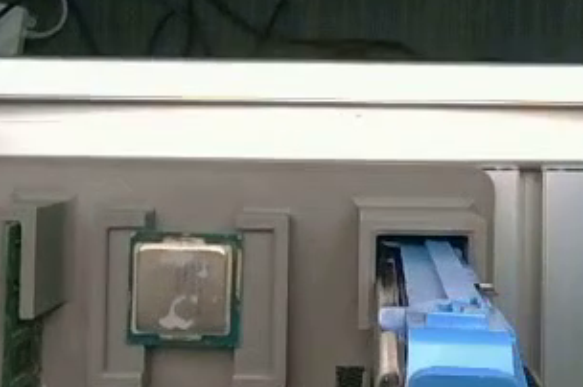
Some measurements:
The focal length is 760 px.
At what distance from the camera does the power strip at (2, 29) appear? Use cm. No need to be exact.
107cm.
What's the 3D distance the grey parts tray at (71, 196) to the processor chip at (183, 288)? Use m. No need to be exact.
0.05m.
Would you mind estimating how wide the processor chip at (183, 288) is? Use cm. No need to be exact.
4cm.
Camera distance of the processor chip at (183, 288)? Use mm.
249mm.
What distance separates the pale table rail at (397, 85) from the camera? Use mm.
275mm.
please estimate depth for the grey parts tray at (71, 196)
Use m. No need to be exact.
0.26m.
